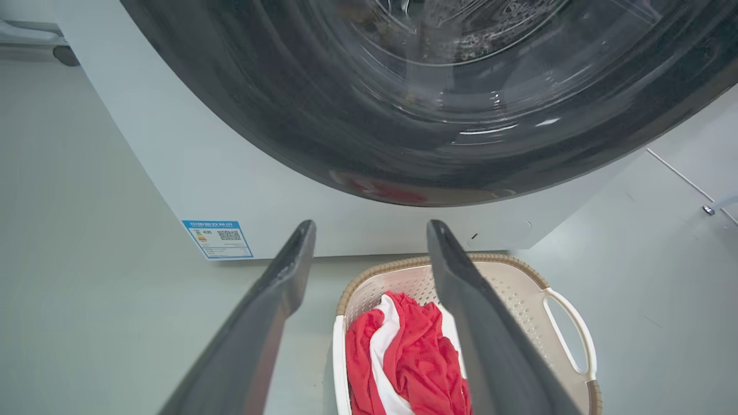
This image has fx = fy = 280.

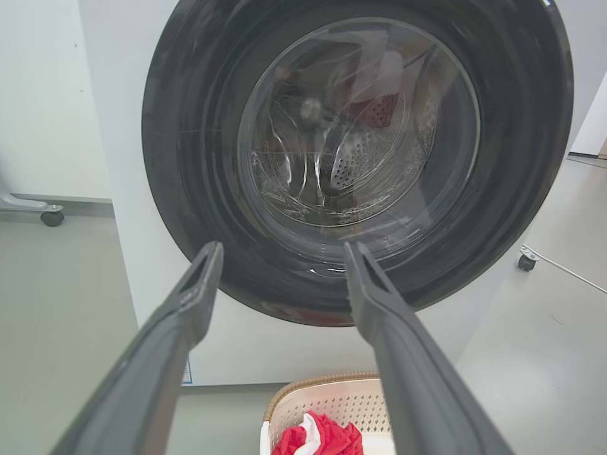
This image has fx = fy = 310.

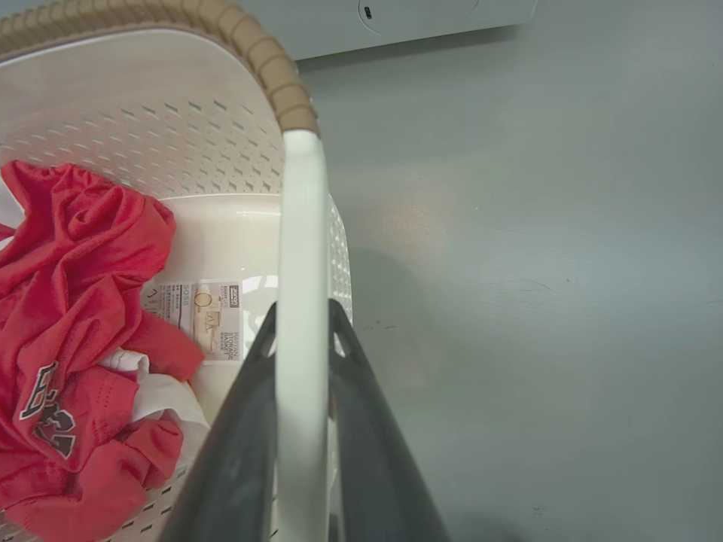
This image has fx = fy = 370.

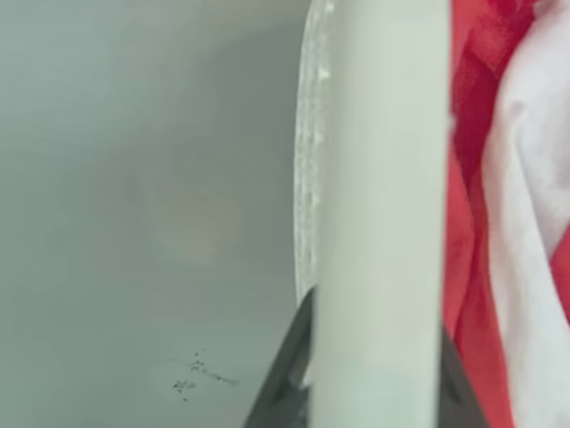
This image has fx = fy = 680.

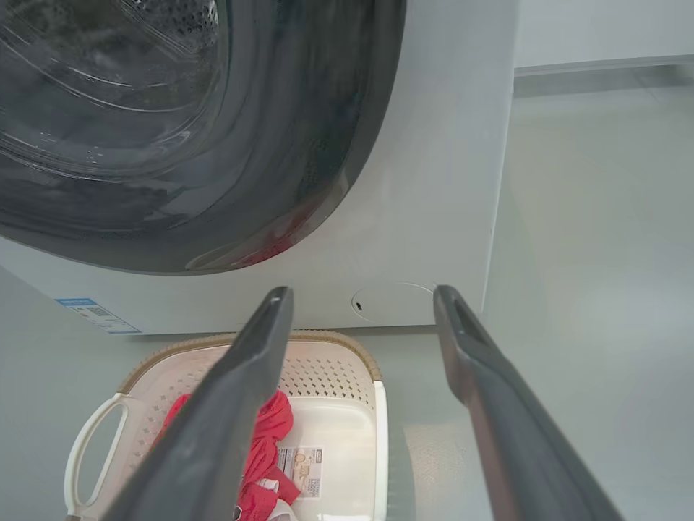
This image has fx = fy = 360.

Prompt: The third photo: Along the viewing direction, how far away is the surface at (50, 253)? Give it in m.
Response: 0.178 m

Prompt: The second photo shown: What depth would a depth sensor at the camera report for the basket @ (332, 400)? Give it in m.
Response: 0.524 m

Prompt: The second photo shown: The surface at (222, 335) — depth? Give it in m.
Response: 0.511 m

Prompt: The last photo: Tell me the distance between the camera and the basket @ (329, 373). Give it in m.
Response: 0.420 m

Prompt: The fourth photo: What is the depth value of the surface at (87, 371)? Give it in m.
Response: 0.409 m

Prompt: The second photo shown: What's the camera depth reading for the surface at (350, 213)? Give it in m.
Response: 0.477 m

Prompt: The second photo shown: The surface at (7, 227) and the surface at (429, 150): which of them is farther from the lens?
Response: the surface at (7, 227)

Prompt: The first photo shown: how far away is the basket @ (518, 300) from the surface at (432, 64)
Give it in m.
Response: 0.347 m

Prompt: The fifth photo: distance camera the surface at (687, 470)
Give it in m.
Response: 0.327 m

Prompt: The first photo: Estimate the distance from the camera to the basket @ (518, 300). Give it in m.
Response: 0.414 m

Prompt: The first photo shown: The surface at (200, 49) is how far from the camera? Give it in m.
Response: 0.178 m

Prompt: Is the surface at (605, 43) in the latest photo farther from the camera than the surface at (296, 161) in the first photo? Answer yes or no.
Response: yes

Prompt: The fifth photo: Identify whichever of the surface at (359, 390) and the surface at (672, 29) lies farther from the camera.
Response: the surface at (672, 29)

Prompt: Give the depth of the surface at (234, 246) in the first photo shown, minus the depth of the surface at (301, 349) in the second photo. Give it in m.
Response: -0.134 m

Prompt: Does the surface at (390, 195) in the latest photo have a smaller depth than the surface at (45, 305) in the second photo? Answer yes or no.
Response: yes

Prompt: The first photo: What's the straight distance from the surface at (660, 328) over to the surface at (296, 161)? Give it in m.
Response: 0.797 m

